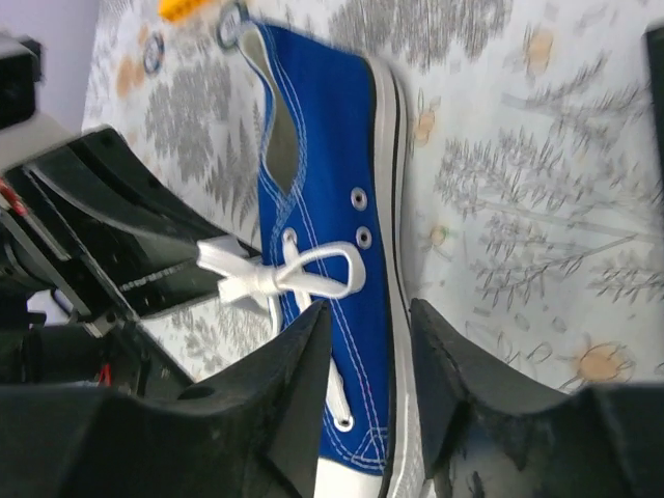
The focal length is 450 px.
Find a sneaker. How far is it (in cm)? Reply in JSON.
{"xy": [336, 121], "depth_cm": 20.0}
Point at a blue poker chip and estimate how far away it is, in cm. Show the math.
Pixel: (153, 56)
Opposite edges: (154, 33), (154, 73)
Apparent size = 73 - 33 = 40 px
Physical size ≈ 4.0 cm
Depth = focal length × physical size / apparent size = 450 × 4.0 / 40 = 45.0 cm
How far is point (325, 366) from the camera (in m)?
0.124
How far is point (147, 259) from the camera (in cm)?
24.5
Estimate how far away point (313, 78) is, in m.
0.198
